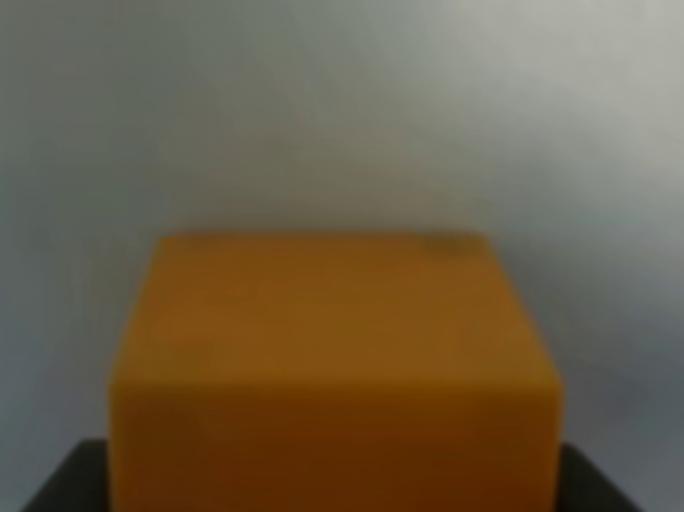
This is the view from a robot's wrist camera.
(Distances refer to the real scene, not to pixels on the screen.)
From point (456, 313) to point (664, 4) it is 4.1 cm.
Point (502, 125) appears at a camera distance of 12.6 cm.
From the camera's viewpoint, the farther of point (161, 352) and point (22, 238) is point (22, 238).
The camera sees point (584, 348) at a depth of 13.7 cm.
From the lens, point (456, 313) is about 11.4 cm away.
Measured from the camera, point (664, 4) is 12.0 cm away.
Point (161, 352) lies at a distance from point (502, 125) of about 4.8 cm.
Measured in 3D, the distance from point (21, 96) to point (22, 238) is 1.8 cm.
